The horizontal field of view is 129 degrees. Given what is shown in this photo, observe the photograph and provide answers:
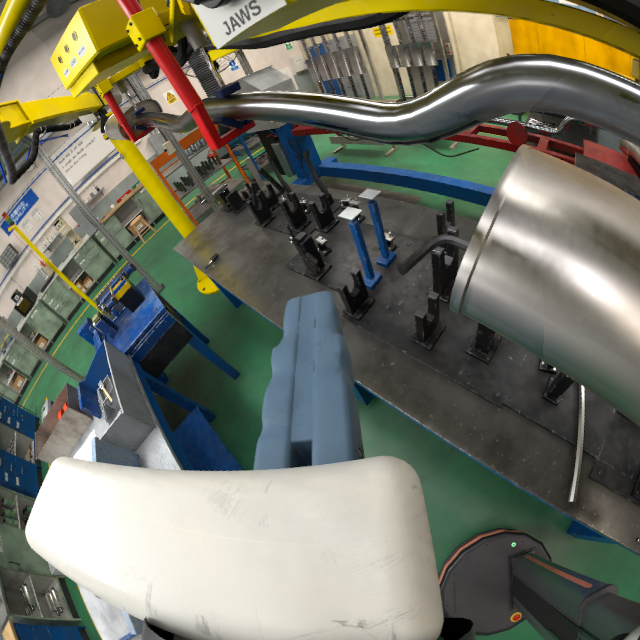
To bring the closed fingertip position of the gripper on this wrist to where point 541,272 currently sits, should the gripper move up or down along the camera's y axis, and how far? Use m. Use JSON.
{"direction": "up", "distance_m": 0.030}

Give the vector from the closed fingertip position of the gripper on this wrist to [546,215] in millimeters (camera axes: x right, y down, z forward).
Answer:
(178, -77, 24)

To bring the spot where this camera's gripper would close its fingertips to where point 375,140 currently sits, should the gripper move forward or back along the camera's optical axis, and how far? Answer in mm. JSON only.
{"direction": "forward", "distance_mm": 129}

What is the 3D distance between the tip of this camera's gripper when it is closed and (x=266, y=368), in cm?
184.3

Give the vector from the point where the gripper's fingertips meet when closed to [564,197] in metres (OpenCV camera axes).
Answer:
(0.209, -0.100, 0.025)

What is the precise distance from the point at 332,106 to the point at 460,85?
15.5 cm

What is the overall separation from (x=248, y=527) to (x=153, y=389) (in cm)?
166.0

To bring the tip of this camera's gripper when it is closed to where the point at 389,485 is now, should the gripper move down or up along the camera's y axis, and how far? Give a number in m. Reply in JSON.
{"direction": "down", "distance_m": 0.033}

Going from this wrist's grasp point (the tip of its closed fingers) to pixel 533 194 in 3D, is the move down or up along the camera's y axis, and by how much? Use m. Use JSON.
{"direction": "up", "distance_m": 0.100}

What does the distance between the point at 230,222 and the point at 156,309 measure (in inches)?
29.81

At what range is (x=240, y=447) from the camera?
162.4 centimetres

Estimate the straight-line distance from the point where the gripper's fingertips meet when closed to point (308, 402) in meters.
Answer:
0.063

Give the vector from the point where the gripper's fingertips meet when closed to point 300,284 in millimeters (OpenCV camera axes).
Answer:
(-76, -141, 1013)

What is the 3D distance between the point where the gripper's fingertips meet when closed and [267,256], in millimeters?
1276

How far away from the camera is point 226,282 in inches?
53.06

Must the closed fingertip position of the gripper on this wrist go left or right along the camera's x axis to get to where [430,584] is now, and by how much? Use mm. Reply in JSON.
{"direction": "right", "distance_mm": 21}

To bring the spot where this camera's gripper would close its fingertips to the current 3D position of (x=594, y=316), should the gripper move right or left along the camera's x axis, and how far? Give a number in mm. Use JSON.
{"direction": "right", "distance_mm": 191}

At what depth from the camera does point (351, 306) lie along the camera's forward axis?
0.905 meters

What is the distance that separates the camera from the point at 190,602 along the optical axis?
3.0cm

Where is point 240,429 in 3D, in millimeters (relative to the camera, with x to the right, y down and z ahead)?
(-513, 707, 1700)
